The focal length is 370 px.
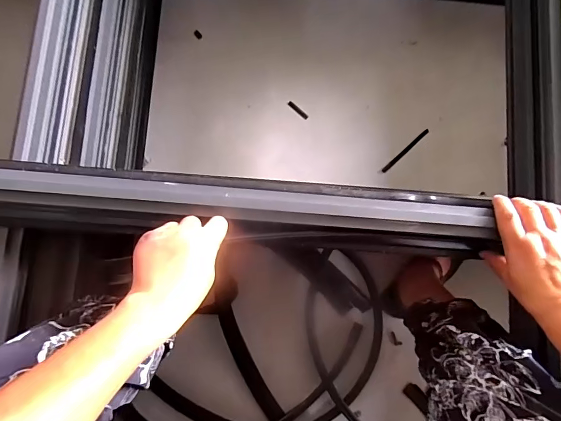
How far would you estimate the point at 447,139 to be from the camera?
32.34 inches

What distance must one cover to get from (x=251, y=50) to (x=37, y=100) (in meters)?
0.489

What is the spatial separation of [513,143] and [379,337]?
1.505 feet

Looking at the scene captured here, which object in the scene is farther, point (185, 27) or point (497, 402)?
point (185, 27)

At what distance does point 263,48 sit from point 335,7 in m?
0.204

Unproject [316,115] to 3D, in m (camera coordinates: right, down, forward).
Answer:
(0.086, -0.220, 0.853)

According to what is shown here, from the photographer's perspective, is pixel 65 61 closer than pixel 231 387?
Yes

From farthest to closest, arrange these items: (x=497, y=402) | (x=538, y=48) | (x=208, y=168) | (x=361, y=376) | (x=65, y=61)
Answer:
1. (x=208, y=168)
2. (x=361, y=376)
3. (x=65, y=61)
4. (x=538, y=48)
5. (x=497, y=402)

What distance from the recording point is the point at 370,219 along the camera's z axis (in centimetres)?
45.1

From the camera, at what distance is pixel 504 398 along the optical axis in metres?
0.346

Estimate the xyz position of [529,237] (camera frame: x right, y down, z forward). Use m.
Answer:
(0.280, 0.030, 0.396)

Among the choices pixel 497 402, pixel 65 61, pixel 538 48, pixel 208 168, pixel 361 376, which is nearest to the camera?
pixel 497 402

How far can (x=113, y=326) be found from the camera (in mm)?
319

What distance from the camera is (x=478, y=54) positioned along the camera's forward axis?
31.94 inches

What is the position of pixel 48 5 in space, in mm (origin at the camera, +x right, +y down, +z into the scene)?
(-325, -288, 544)

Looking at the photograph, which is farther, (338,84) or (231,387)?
(338,84)

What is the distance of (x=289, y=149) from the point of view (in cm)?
85.9

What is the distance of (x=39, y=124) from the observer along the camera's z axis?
532 mm

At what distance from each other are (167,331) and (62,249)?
0.321 metres

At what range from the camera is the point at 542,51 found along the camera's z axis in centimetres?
48.5

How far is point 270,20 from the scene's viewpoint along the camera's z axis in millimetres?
882

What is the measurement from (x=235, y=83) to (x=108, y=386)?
72.1 cm
